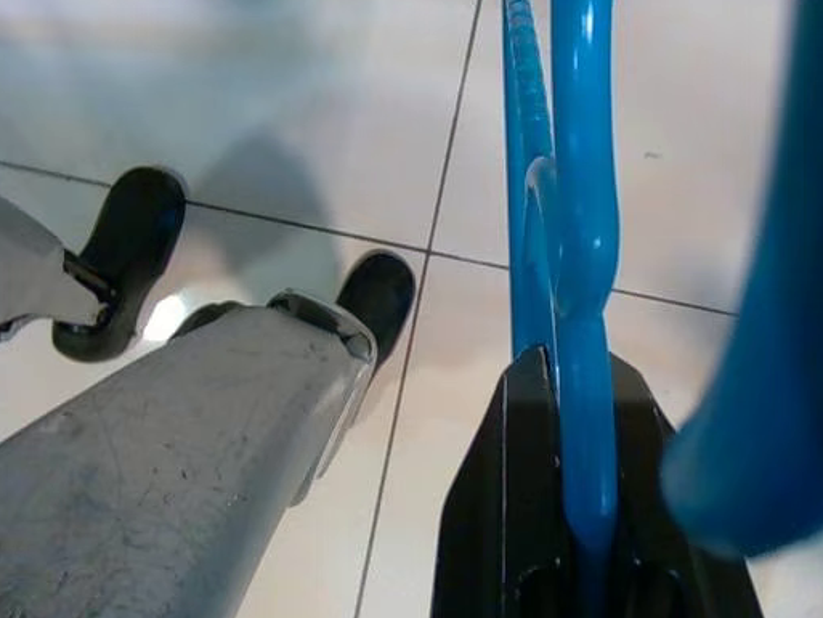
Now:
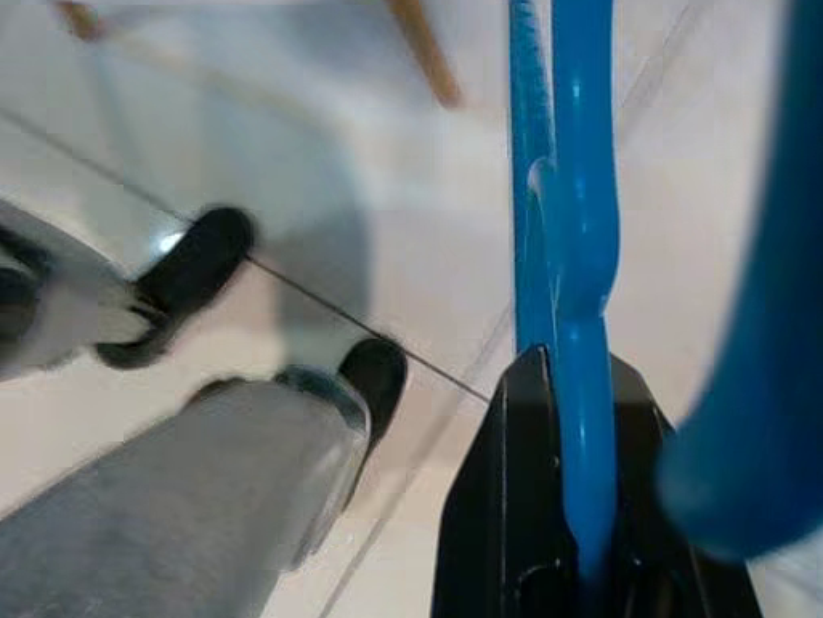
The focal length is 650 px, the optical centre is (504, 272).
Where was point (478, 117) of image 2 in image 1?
out of view
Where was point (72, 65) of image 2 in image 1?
out of view
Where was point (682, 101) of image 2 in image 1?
out of view
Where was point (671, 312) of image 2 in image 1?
hidden
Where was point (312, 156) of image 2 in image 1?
[197, 75]
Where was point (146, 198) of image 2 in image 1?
[51, 172]
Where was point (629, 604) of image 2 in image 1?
on the gripper
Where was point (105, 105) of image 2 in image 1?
out of view
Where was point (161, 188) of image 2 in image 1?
[61, 158]
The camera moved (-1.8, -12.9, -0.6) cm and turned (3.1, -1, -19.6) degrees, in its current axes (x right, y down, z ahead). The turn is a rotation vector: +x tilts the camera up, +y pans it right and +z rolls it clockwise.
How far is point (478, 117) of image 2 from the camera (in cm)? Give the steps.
In image 1: out of view, so can't triangulate
Depth ≈ 65.7 cm
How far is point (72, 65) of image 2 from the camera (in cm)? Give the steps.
In image 1: out of view, so can't triangulate
Depth ≈ 64.5 cm
